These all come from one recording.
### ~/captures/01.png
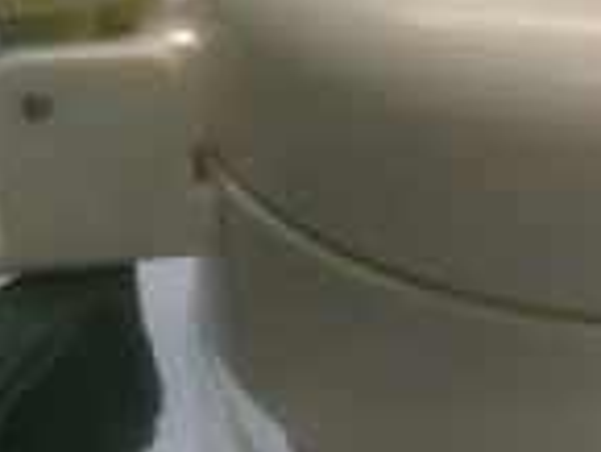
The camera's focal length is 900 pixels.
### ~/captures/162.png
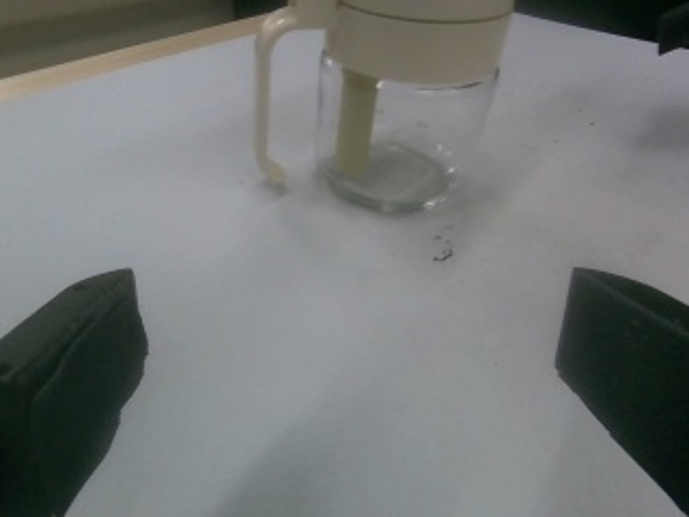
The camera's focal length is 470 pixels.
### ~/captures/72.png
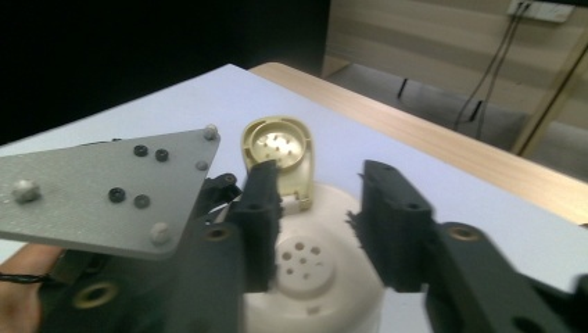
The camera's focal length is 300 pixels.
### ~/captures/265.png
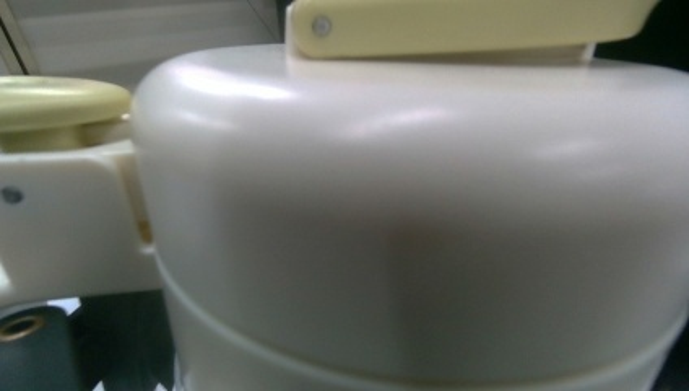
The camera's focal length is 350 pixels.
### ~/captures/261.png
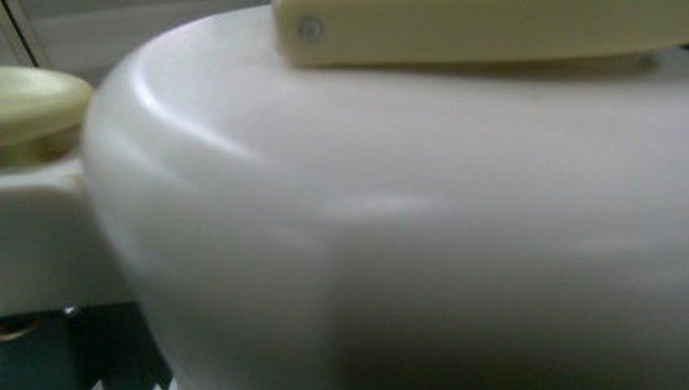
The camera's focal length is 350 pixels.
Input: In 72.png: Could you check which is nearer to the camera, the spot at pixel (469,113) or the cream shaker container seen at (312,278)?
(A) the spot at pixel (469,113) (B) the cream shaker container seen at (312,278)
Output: (B) the cream shaker container seen at (312,278)
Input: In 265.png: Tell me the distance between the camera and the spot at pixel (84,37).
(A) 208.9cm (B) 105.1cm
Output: (B) 105.1cm
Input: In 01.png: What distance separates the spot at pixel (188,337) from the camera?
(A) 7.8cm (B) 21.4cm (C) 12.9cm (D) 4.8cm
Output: (B) 21.4cm
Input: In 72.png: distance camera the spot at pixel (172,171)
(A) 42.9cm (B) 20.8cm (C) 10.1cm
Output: (C) 10.1cm
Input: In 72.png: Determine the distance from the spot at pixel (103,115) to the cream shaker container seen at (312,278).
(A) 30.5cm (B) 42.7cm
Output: (B) 42.7cm
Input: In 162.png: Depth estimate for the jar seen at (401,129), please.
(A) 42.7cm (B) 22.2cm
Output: (B) 22.2cm
